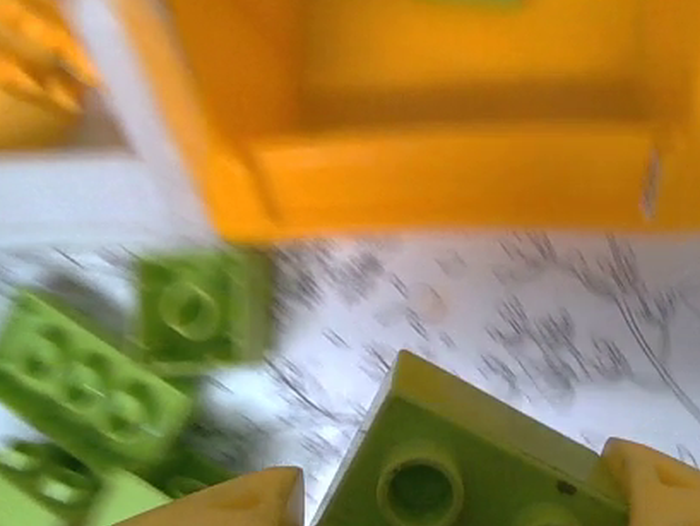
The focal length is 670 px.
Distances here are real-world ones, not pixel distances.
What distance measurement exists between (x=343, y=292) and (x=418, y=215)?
47 mm

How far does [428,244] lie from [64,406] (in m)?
0.115

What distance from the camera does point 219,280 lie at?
18.4 cm

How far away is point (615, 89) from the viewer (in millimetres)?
177

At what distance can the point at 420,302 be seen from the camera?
19.0cm

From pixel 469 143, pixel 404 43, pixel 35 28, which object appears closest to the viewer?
pixel 469 143

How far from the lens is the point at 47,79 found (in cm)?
19.7

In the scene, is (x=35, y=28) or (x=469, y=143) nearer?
(x=469, y=143)

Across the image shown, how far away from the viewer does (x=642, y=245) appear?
17.4 cm

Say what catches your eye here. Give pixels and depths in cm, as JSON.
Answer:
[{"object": "light green lego", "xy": [469, 470], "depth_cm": 7.6}]

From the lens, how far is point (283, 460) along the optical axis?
0.196 m

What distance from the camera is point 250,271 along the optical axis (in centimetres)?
18.6

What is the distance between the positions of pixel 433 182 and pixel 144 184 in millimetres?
70

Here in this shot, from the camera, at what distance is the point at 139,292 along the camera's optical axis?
7.44 inches

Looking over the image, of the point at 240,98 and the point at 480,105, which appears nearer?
the point at 240,98

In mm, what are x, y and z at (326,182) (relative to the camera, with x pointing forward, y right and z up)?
(156, -5, 19)

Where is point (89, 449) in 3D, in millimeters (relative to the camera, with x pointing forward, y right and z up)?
(200, -73, -53)

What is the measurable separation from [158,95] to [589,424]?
133mm
